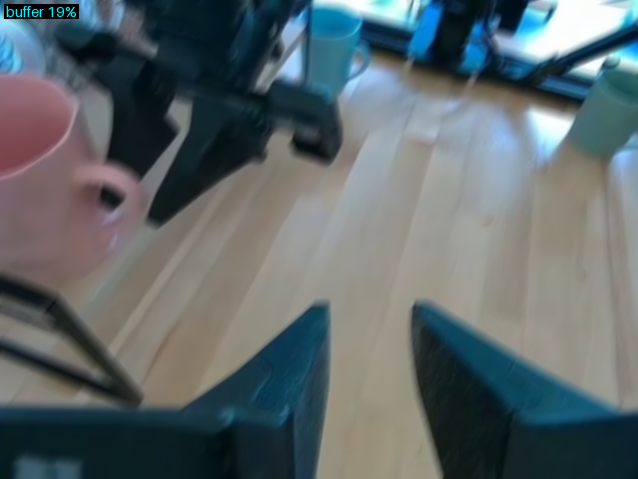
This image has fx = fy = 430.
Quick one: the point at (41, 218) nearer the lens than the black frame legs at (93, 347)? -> Yes
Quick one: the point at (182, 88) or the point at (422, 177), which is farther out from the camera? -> The more distant is the point at (422, 177).
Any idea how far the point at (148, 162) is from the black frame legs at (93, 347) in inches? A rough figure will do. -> The distance is about 5 in.
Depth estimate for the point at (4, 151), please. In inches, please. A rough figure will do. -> About 10 in.
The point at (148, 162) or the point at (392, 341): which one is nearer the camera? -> It looks like the point at (148, 162) is nearer.
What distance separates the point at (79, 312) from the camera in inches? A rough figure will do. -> Depth: 10 in.
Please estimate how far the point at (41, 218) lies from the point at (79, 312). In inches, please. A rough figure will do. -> Looks like 3 in.
